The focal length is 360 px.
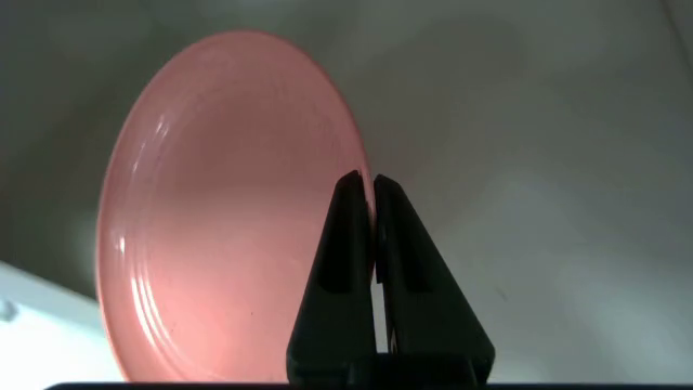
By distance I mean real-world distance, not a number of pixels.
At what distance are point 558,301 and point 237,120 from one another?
19.3cm

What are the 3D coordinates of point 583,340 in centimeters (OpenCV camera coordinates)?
(12.0, 7.3, 17.5)

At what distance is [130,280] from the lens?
0.655 ft

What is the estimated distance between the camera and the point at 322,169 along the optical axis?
5.98 inches

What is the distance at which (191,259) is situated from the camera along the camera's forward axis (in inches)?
7.49

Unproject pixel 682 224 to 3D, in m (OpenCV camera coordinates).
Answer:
(0.182, 0.016, 0.186)

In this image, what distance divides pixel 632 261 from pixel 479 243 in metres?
0.077

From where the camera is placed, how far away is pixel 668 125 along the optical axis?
0.702ft

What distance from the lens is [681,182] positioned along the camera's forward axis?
196mm

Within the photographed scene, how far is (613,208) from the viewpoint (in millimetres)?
201

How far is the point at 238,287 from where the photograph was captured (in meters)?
0.177

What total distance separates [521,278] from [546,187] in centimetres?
6.3

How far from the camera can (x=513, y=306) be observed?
7.59 inches

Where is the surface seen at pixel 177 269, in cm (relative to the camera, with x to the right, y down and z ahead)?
(-9.1, 4.0, 19.2)

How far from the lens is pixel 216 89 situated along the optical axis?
18.2 cm

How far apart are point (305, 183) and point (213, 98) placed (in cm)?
7.3

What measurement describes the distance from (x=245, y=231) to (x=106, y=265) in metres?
0.094

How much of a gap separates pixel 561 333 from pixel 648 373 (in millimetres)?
36
